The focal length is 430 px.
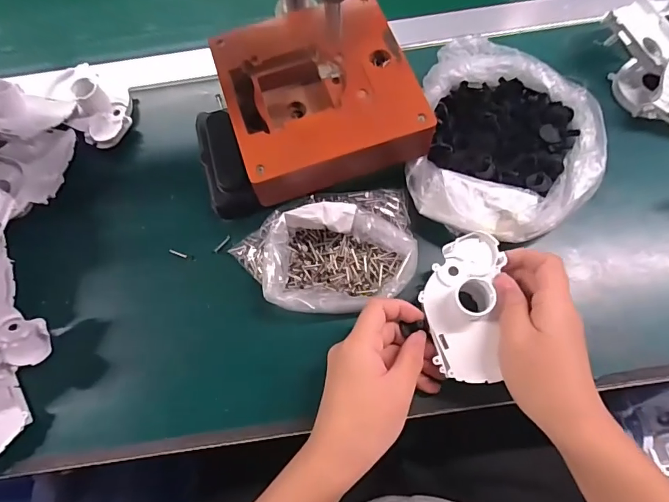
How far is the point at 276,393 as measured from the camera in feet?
1.127

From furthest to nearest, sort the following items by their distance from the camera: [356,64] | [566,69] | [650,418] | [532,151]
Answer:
[650,418] → [566,69] → [532,151] → [356,64]

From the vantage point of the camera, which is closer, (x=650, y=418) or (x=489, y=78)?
(x=489, y=78)

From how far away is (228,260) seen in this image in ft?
1.240

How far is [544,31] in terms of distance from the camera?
442mm

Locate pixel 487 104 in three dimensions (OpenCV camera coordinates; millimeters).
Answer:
(135, -129, 381)

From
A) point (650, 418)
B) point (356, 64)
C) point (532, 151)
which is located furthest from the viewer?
point (650, 418)

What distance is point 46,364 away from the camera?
0.354 metres

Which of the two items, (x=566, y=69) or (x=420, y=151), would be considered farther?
(x=566, y=69)

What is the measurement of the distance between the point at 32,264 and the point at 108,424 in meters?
0.152

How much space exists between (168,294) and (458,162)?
270 mm

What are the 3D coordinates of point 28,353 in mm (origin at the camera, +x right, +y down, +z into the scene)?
(-243, 82, 343)

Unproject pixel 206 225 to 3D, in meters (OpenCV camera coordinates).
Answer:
(-0.116, -0.023, 0.388)

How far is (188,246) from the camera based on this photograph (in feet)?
1.251

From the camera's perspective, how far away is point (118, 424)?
0.345 metres

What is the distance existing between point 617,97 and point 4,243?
568mm

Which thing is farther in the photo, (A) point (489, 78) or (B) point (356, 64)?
(A) point (489, 78)

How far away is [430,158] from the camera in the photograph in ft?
1.206

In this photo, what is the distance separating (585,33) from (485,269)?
288 mm

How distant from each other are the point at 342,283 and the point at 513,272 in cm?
13.3

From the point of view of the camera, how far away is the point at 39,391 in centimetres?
34.9

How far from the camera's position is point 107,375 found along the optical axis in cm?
35.6
